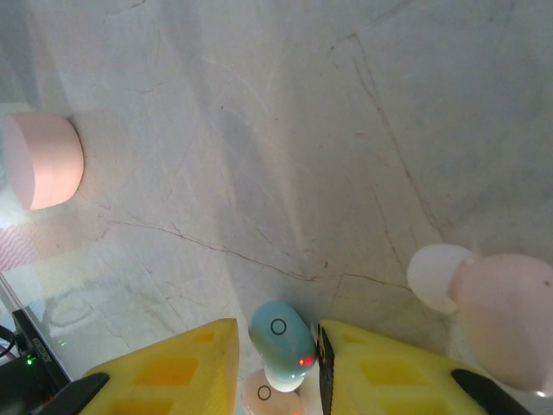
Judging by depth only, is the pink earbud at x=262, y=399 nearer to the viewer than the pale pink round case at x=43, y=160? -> yep
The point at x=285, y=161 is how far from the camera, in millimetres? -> approximately 87 millimetres
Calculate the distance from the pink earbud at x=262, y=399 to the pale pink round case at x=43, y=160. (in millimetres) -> approximately 140 millimetres
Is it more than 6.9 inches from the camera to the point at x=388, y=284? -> nope
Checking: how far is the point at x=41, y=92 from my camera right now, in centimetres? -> approximately 19.1 centimetres
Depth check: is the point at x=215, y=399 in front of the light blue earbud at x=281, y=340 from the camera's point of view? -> yep
